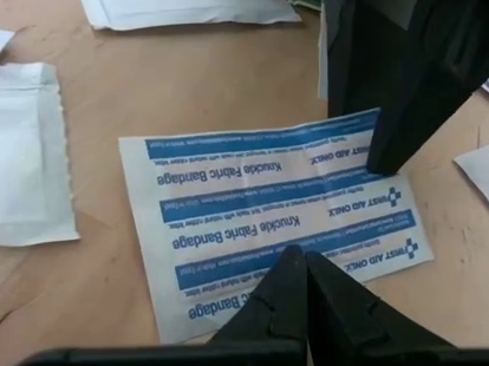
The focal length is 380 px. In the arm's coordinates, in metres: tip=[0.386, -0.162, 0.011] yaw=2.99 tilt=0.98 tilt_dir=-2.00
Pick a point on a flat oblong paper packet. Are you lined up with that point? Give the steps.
Flat oblong paper packet: at (269, 209)
Where the gripper would land, going straight down: (305, 269)
Offset right in the picture ≈ -0.011 m
Offset up in the picture ≈ 0.018 m
Picture right, in the arm's axes = (cos(yaw), sin(yaw)) = (cos(2.99), sin(2.99)) = (-0.989, 0.151)
Picture up, in the arm's axes = (-sin(yaw), cos(yaw)) = (-0.151, -0.989)
Move = offset right * picture right + offset up * picture up = -0.011 * (-0.989, 0.151) + 0.018 * (-0.151, -0.989) = (0.008, -0.019) m
Target = tip + move = (0.386, -0.162) + (0.008, -0.019) = (0.394, -0.181) m
Length of the move = sqrt(0.008^2 + (-0.019)^2) = 0.021 m
Lined up (within 0.02 m)? 0.021 >= 0.02, so no
